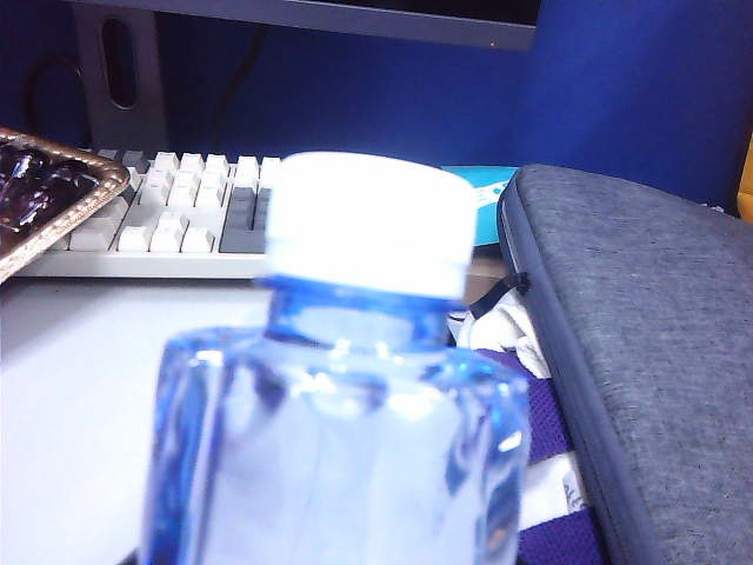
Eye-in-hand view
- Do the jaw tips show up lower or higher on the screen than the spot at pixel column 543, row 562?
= higher
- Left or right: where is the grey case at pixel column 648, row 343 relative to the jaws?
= right
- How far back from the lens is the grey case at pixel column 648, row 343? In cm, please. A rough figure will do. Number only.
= 21
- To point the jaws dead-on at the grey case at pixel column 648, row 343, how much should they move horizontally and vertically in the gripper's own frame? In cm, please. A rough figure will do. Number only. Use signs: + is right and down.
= 11, 5
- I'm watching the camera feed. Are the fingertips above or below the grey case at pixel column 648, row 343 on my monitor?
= below
